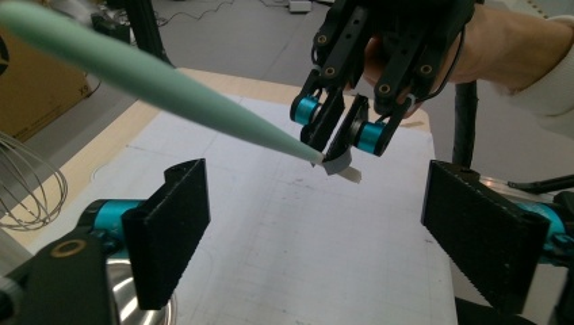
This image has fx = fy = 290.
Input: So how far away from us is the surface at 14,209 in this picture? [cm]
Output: 41.4 cm, roughly.
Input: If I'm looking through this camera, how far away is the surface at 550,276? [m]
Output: Around 0.985 m.
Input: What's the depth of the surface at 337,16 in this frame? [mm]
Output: Roughly 169 mm.
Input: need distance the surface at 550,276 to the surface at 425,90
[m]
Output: approx 1.243 m
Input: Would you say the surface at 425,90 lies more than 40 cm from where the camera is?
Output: No.
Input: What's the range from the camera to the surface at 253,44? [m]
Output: About 2.199 m.
